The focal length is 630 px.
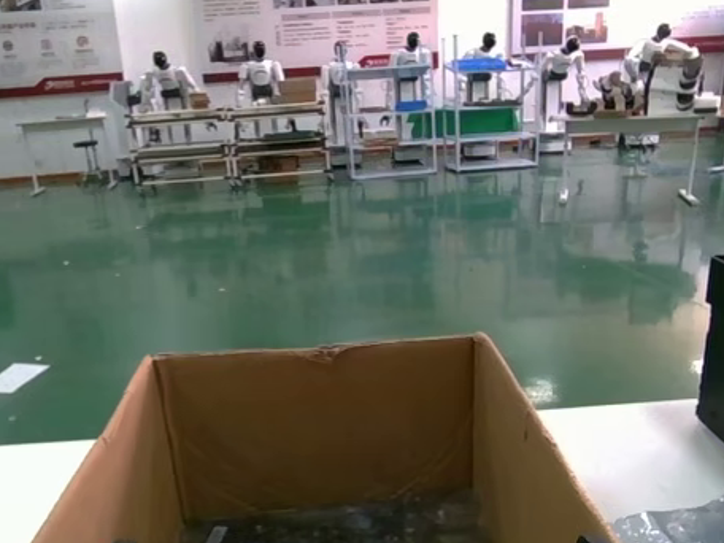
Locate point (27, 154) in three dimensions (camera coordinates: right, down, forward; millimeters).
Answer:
(-3517, -1229, 6421)

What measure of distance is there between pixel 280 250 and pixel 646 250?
230.5cm

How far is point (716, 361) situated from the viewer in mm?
572

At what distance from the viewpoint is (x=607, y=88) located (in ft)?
15.350

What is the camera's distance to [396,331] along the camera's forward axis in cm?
295.1

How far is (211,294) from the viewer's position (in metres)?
3.484

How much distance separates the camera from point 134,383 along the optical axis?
39.9 centimetres

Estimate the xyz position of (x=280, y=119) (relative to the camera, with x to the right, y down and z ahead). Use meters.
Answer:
(-0.816, -1.503, 6.221)

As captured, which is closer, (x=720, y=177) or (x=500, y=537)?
(x=500, y=537)

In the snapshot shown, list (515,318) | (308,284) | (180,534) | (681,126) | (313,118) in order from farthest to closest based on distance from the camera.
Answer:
(313,118)
(681,126)
(308,284)
(515,318)
(180,534)

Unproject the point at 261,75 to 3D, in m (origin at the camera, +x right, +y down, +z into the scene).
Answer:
(-1.000, -1.934, 6.182)

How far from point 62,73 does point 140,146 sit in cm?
115.9

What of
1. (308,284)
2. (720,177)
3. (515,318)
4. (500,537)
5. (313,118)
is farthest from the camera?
(313,118)

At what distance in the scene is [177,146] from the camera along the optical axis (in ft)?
20.249

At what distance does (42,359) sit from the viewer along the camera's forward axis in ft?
9.229

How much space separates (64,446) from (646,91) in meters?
4.676

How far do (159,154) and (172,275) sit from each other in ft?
9.018

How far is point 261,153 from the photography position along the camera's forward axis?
6127 mm

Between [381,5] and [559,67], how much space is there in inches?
74.19

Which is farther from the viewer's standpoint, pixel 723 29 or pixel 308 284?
pixel 723 29

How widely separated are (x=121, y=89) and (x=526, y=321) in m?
4.891

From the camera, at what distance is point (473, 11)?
653.9cm

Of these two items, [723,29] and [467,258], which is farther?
[723,29]
